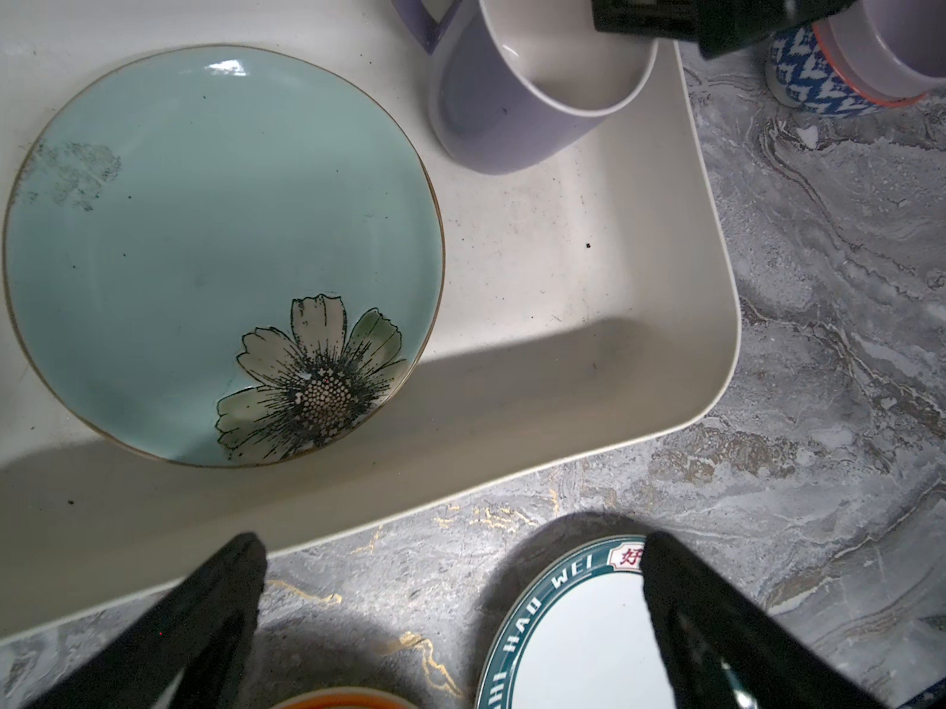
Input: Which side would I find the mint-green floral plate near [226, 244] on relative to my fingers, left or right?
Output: I'm going with left.
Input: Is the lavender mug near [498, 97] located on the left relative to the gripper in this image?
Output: no
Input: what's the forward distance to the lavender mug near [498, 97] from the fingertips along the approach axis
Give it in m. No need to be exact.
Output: Something like 0.13 meters.
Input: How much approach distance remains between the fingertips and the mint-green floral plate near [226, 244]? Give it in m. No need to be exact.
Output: Close to 0.14 meters.
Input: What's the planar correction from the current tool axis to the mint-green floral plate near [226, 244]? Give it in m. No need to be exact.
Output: You'd move 0.12 meters to the left and 0.03 meters up.
